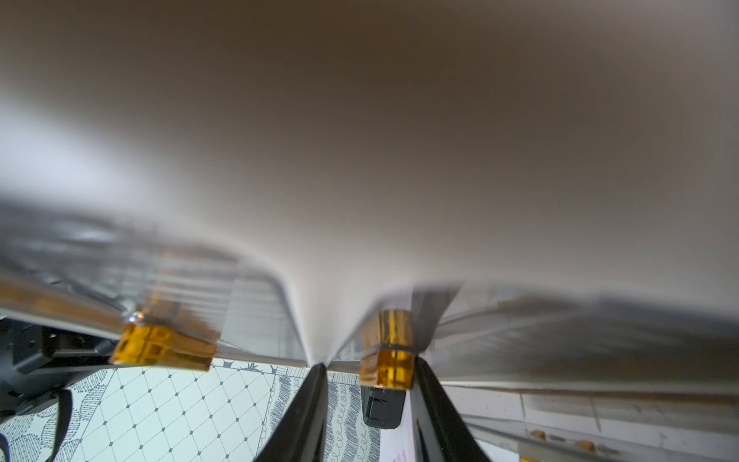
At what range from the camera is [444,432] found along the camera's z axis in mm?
62

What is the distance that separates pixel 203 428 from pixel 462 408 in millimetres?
582

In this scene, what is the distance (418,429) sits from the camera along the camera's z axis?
3.39 inches

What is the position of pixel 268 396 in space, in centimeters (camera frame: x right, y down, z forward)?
(-22.1, 36.0, 58.7)

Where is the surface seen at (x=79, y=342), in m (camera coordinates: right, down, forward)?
(-0.164, 0.062, 0.148)

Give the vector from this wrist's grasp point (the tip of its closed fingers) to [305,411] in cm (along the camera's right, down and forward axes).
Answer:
(-1.7, -0.4, -2.6)

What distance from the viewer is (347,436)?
22.84 inches

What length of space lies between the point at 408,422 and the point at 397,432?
6.5cm

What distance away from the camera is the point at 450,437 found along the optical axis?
61mm

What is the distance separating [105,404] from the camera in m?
0.53

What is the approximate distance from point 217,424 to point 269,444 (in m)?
0.67

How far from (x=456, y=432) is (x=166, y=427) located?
725 mm

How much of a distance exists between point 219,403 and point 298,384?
0.554 feet

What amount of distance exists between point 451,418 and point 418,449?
0.099 feet

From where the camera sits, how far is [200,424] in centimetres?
54.5

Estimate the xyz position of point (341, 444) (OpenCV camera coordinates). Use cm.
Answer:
(-5.4, 45.1, 57.2)

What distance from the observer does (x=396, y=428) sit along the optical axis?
1.508 ft

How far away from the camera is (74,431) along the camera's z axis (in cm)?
50.8

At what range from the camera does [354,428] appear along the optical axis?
0.59m
